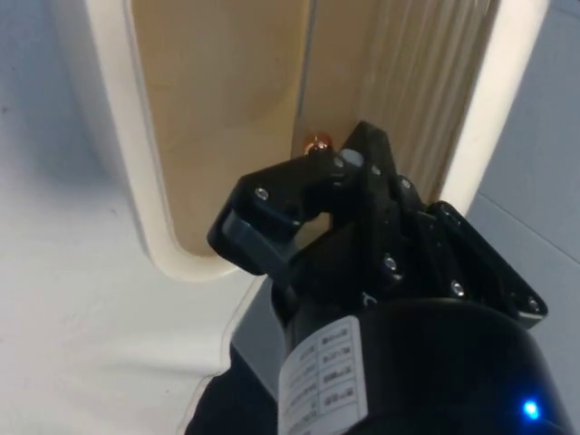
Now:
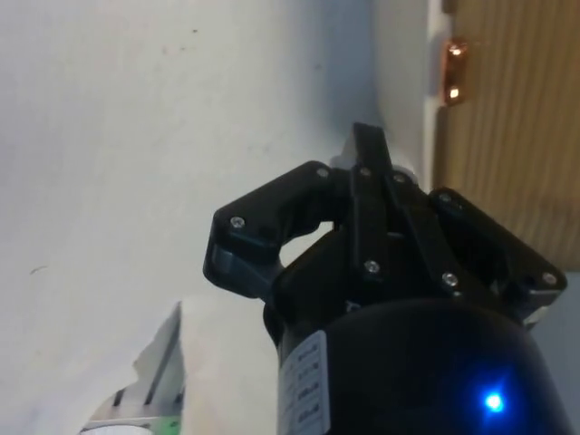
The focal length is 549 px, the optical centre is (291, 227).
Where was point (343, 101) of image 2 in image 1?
[48, 144]
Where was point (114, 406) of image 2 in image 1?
out of view
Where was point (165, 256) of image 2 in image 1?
out of view
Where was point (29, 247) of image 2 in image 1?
out of view
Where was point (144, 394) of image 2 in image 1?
out of view
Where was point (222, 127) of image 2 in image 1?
out of view
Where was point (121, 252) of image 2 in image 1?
out of view
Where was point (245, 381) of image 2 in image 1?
out of view
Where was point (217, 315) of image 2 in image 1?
out of view
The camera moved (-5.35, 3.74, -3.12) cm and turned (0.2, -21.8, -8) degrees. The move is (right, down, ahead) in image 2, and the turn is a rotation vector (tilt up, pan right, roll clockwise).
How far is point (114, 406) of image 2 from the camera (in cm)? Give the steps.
In image 1: out of view, so can't triangulate
Depth by eye ≈ 71.2 cm
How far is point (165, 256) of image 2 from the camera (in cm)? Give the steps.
In image 1: out of view, so can't triangulate
Depth by eye ≈ 56.8 cm
